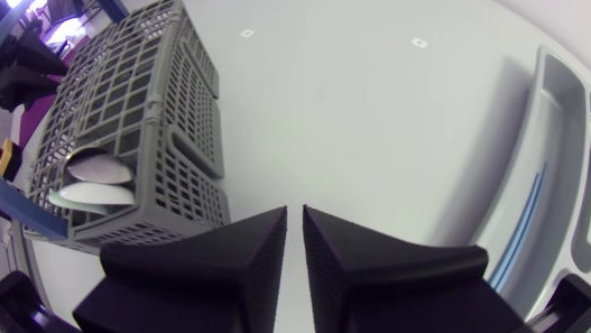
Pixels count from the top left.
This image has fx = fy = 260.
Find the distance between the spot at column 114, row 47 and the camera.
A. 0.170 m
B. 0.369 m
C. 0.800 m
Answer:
A
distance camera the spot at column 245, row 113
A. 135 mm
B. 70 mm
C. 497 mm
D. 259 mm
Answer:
D
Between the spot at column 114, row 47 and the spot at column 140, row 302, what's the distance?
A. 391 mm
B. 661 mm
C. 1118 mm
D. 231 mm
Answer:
D
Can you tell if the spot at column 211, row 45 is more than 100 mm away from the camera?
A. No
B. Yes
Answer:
B
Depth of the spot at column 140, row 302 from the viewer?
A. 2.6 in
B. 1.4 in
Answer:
B
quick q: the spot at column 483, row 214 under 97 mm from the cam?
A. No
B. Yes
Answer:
A
